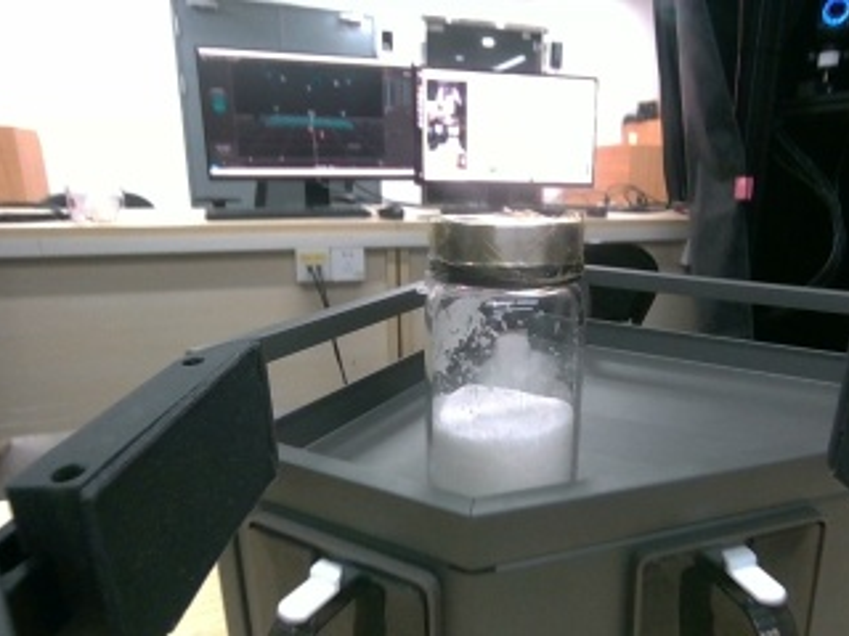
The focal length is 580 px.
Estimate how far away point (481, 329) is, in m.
0.204
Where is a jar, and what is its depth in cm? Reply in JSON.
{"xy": [502, 314], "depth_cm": 20.3}
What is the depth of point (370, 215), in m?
1.639
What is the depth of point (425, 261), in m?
1.608
